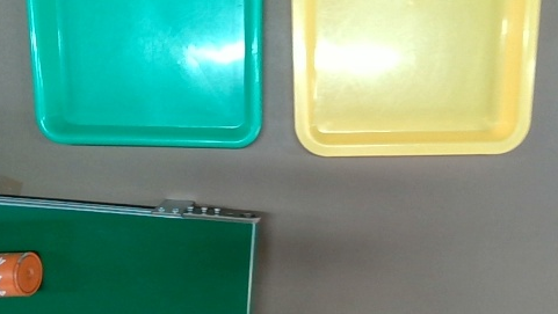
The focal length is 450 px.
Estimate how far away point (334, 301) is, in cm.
56.7
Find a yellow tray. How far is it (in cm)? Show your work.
Pixel: (417, 23)
Opposite edges: (292, 31), (537, 31)
Size in pixels = 537 − 292 = 245 px
Actual size ≈ 26.6 cm
Depth = focal length × actual size / size in pixels = 450 × 26.6 / 245 = 48.9 cm
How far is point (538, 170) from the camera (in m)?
0.538
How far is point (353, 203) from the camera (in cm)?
54.4
